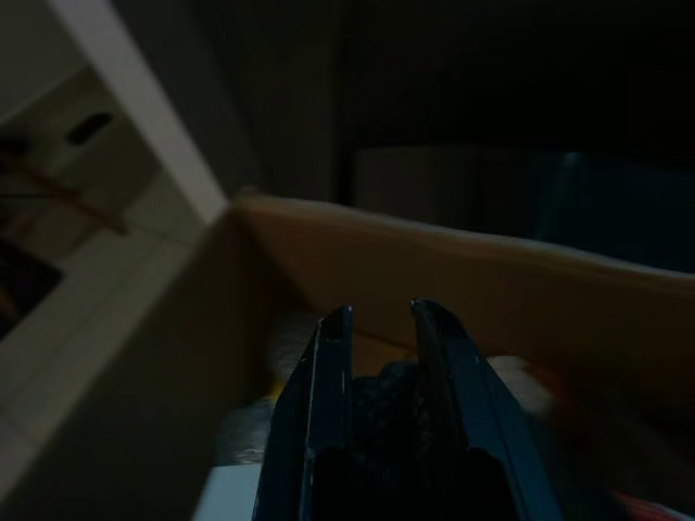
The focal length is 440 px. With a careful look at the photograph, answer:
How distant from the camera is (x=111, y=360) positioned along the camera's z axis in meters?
0.278

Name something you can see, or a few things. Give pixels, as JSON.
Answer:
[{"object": "box wall", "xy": [565, 293]}]

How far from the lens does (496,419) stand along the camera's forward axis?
0.070 metres

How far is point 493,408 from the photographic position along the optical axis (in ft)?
0.237

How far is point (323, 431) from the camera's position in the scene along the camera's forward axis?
6.9 centimetres

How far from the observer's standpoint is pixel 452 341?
8.9 cm

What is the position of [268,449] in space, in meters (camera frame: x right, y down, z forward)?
(-0.012, 0.030, 0.068)

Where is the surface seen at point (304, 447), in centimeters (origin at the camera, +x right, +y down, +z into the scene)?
(-0.7, 2.9, 6.6)

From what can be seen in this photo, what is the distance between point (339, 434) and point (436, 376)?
0.025 meters

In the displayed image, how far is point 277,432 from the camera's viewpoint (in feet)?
0.233

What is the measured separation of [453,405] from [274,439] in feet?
0.097

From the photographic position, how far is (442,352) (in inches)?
3.38

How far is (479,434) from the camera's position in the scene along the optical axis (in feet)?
0.219

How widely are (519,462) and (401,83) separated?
424 millimetres
